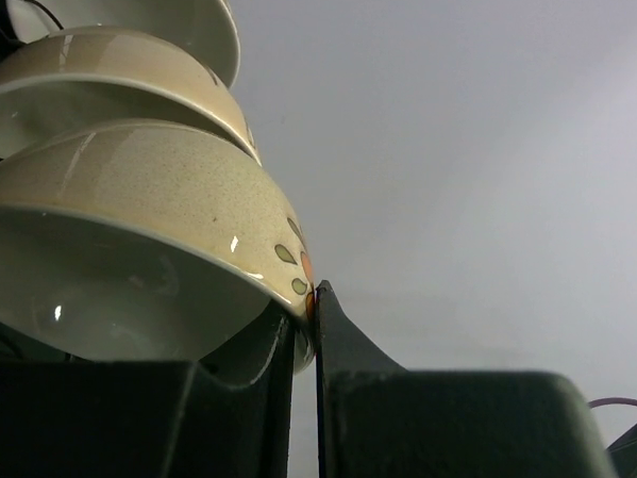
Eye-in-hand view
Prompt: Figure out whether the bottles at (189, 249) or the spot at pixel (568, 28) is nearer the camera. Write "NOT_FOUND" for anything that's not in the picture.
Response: NOT_FOUND

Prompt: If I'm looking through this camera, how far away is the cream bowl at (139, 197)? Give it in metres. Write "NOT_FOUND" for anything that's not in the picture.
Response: Approximately 0.099 m.

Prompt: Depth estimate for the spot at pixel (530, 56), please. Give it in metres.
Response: Roughly 0.419 m.

